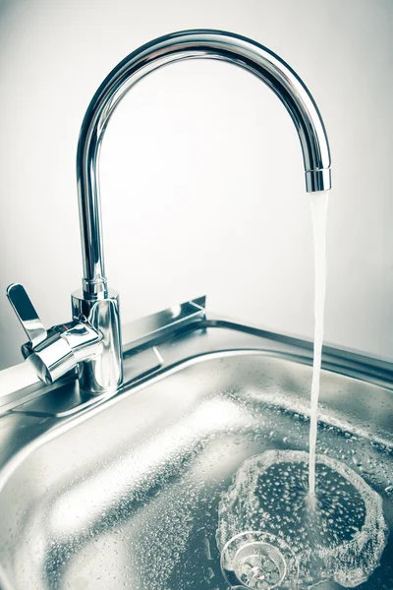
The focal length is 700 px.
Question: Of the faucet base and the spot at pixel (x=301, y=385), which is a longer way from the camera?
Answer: spot at pixel (x=301, y=385)

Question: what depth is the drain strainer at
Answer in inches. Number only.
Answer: 25.9

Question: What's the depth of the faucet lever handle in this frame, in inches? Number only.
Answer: 26.2

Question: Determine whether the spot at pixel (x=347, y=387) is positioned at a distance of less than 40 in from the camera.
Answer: yes

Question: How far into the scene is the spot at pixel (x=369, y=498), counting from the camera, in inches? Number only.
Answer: 28.8

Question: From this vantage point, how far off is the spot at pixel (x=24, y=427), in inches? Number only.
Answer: 28.0

